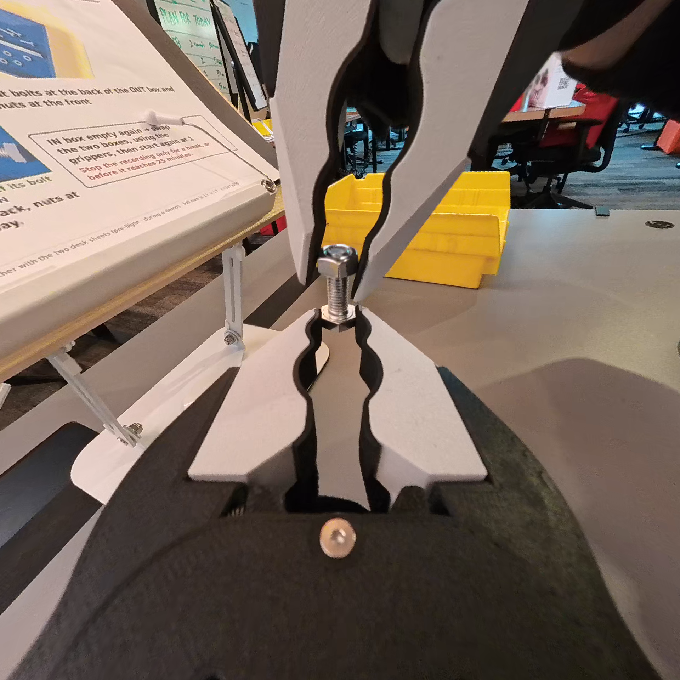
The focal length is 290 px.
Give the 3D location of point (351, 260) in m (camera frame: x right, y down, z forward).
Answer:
(0.005, -0.032, 0.115)

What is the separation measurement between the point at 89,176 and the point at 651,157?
17.154 ft

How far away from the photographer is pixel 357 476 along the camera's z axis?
0.22m

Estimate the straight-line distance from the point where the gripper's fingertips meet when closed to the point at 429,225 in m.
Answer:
0.27

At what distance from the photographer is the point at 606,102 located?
1.60 metres

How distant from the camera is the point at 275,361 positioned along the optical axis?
0.317 ft

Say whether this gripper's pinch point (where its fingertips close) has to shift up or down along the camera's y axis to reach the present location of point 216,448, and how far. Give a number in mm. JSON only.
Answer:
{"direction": "down", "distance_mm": 41}

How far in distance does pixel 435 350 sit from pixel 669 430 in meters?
0.19

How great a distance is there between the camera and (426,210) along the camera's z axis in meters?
0.10

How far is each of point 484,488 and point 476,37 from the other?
0.12m

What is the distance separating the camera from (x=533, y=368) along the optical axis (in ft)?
0.93

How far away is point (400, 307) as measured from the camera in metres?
0.38

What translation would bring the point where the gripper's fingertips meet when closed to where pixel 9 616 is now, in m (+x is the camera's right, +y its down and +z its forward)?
(-0.209, 0.190, 0.029)

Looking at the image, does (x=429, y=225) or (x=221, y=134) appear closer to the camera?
(x=221, y=134)

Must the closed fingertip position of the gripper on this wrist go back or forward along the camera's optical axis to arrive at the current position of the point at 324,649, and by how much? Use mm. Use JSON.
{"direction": "back", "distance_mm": 113}

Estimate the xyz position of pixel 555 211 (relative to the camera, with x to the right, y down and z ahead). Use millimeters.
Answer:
(430, -256, 569)

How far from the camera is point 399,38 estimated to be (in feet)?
0.35

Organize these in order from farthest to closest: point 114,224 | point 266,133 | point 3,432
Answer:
point 266,133 → point 3,432 → point 114,224

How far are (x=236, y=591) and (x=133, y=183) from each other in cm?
22.2

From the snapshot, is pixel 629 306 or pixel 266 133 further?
pixel 266 133

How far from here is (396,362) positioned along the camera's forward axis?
96 mm

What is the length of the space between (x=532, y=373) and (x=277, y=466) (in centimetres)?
29.3

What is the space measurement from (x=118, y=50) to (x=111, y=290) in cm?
21.1

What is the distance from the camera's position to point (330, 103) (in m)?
0.09

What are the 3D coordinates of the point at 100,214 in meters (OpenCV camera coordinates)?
(-0.134, -0.070, 0.159)

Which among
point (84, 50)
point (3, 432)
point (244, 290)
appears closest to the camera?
point (84, 50)

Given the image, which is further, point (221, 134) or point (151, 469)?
point (221, 134)
